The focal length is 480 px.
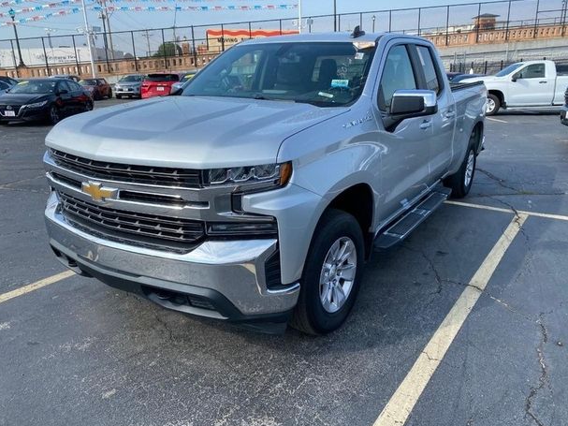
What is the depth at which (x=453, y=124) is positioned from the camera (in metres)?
5.37

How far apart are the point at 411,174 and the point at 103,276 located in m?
2.68

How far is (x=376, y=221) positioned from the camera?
364 cm

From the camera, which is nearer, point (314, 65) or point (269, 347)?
point (269, 347)

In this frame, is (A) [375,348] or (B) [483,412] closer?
(B) [483,412]

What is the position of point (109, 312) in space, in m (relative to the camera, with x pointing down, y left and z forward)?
(0.74, 1.31, 3.63)

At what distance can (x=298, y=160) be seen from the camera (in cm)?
260

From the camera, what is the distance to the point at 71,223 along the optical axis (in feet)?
10.3

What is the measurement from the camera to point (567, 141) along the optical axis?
1130cm

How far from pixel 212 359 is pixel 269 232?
1.05 meters

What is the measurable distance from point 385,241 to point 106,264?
208cm

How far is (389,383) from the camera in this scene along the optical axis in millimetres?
2827

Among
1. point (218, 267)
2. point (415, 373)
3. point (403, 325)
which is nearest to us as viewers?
point (218, 267)

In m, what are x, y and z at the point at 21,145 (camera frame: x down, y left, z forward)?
(-1.69, 6.58, 12.04)

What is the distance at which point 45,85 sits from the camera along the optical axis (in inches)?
636

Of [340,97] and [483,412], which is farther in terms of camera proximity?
[340,97]

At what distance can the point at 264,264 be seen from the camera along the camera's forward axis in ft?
8.27

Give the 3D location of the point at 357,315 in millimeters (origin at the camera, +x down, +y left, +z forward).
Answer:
(759, -550, 3588)

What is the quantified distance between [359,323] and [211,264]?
1462 mm

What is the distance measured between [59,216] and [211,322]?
127cm

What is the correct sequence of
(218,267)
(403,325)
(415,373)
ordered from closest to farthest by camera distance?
(218,267) < (415,373) < (403,325)

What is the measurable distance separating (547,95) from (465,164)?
12.1 m

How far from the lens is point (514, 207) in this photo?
20.6ft
